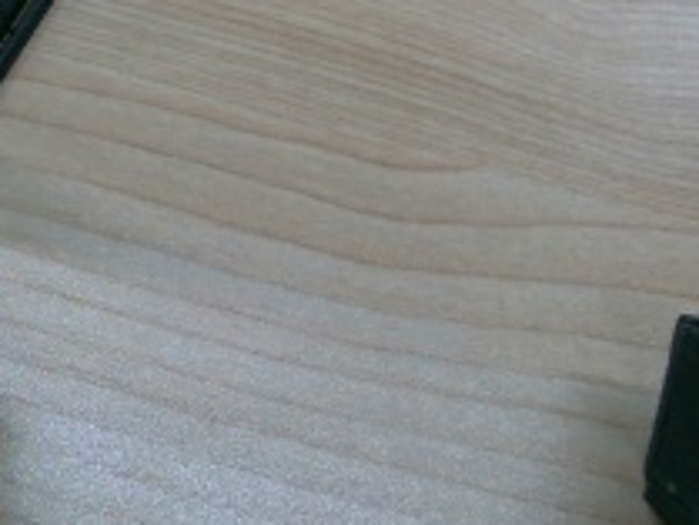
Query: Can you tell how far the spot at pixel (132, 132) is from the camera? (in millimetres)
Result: about 118 mm
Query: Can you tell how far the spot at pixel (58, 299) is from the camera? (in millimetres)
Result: about 102 mm
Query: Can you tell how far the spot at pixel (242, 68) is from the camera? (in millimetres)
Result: about 127 mm
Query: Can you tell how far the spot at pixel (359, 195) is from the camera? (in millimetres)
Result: about 118 mm
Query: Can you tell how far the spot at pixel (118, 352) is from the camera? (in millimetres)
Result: about 100 mm
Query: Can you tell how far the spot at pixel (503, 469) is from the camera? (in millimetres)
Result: about 100 mm
